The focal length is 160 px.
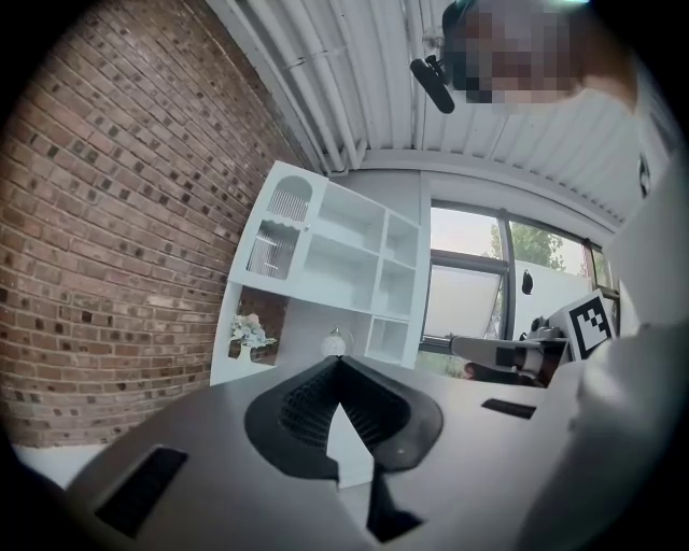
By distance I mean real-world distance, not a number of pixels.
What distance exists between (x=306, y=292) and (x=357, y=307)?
0.321m

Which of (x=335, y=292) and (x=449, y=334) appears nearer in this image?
(x=335, y=292)

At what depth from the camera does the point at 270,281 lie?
64.9cm

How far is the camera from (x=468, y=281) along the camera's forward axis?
1.366 m

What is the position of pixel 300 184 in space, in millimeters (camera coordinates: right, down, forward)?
(-215, -463, 766)

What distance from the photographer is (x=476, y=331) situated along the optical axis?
126.1cm

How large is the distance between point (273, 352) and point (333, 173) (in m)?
1.776

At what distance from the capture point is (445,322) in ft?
4.453

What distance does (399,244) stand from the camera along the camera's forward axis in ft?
3.869

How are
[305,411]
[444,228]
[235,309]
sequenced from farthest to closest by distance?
[444,228] → [235,309] → [305,411]

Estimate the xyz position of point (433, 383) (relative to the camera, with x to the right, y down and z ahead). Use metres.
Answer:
(0.045, 0.055, 0.066)

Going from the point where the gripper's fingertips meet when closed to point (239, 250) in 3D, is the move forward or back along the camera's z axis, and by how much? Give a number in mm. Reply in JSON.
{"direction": "forward", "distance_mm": 503}

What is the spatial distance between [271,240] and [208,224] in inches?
14.20

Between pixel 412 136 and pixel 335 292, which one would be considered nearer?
pixel 335 292

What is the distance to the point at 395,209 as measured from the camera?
1365 mm

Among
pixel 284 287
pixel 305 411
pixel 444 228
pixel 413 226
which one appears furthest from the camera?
pixel 444 228

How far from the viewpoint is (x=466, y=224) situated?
4.816 ft

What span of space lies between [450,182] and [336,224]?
127.8 cm

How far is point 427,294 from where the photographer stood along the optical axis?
1415mm

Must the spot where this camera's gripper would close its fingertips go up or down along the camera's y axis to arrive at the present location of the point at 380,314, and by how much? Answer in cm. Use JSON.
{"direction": "down", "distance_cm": 16.6}

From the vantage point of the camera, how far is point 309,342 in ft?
4.210

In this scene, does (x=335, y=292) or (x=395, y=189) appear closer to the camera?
(x=335, y=292)

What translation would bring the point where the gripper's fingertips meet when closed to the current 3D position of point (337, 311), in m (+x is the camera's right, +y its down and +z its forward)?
(-0.048, 0.249, 1.166)

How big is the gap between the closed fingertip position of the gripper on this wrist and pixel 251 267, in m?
0.737

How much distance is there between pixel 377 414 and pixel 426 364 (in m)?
1.687

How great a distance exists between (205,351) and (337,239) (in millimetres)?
953

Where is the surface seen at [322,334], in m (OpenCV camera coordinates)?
(-0.163, 0.492, 1.269)
